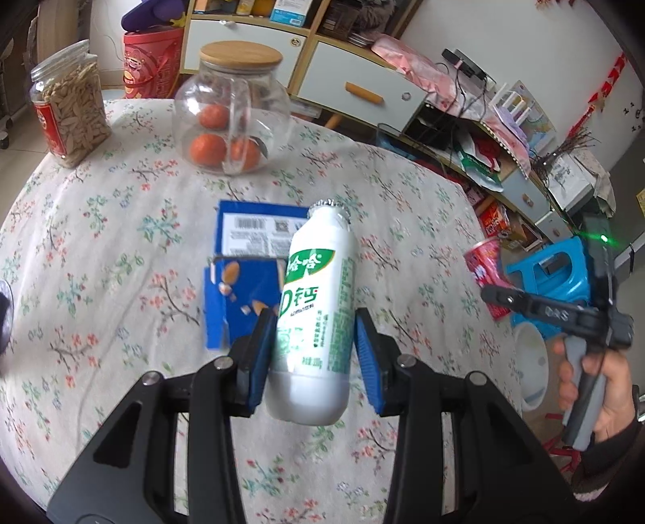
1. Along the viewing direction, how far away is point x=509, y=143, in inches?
Approx. 27 in
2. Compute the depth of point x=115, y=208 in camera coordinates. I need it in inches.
Approx. 7 in
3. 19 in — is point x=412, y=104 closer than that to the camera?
Nope
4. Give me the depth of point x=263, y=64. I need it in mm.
Approx. 168 mm
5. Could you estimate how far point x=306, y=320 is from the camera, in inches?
Approx. 4 in
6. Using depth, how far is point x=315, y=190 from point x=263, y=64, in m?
Approx. 0.16 m
